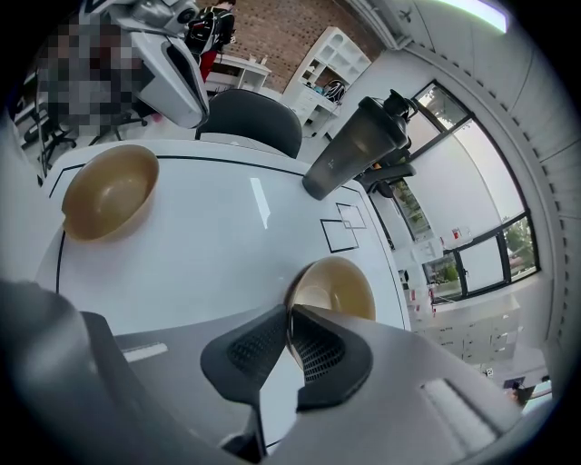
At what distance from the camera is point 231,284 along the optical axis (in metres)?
0.143

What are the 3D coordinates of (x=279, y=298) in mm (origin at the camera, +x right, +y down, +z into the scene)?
(-14, 78, 163)

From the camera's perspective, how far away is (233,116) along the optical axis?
415 millimetres

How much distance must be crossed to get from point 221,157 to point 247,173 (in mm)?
54

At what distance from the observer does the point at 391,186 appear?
1.941m

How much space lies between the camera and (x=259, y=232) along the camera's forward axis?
18.5 centimetres

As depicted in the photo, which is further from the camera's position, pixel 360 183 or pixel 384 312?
pixel 360 183

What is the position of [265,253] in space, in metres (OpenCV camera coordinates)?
(-0.032, 0.024, 0.177)

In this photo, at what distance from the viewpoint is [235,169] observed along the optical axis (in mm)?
205

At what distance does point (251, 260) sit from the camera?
0.165 meters

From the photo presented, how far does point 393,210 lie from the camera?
204.8 centimetres

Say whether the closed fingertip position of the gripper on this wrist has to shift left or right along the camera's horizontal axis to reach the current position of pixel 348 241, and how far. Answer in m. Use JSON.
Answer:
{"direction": "right", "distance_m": 0.129}

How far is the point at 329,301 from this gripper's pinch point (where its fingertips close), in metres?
0.092

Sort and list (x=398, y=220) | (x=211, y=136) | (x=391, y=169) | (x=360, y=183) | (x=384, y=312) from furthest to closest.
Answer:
(x=398, y=220) > (x=360, y=183) > (x=391, y=169) > (x=211, y=136) > (x=384, y=312)

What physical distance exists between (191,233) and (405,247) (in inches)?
94.86

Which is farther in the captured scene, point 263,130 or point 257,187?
point 263,130

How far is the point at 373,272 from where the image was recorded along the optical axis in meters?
0.282

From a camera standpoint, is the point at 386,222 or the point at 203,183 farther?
the point at 386,222

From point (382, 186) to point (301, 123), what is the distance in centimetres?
180.9

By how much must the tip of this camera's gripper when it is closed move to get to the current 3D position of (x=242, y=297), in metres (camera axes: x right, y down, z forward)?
(-0.047, 0.017, 0.037)

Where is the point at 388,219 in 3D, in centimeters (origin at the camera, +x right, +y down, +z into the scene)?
(175.9, -29.7, 214.7)

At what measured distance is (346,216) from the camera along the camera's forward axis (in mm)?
306

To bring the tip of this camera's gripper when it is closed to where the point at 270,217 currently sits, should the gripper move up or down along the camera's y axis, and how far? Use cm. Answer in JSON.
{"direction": "up", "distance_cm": 8.0}

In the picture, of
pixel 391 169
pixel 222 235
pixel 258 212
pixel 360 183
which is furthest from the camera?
pixel 360 183

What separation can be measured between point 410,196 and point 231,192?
2.968 m

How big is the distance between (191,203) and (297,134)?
0.575m

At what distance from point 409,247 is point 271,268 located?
228.8cm
